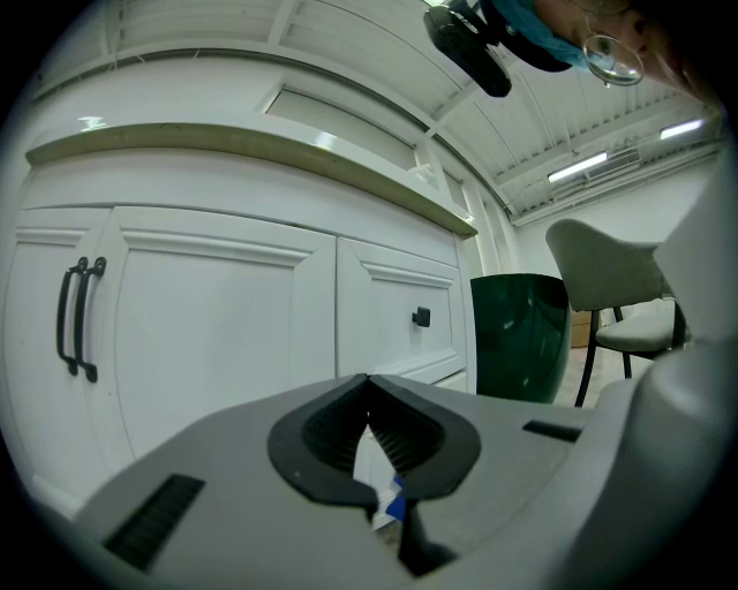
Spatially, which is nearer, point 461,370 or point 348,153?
point 348,153

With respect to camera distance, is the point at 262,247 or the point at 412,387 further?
the point at 262,247

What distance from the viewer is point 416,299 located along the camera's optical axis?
28.1 centimetres

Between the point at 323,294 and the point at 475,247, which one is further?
the point at 475,247

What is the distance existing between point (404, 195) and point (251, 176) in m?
0.230

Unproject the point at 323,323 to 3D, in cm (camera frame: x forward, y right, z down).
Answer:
(18.9, -4.7, 3.5)

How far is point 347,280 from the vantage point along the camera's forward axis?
8.36 inches

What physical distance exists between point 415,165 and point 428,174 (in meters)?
1.617

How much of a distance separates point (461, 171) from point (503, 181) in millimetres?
884

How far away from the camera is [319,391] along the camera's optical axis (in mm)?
83

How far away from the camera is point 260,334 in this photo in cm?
15.6

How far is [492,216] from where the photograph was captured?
8.199 ft

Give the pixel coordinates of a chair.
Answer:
(610, 289)

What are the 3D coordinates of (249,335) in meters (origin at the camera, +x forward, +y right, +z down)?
(0.150, -0.114, 0.044)

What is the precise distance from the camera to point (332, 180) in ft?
0.752

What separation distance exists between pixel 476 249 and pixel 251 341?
266.1cm

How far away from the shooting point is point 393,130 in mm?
1508

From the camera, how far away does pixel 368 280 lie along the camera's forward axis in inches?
9.01
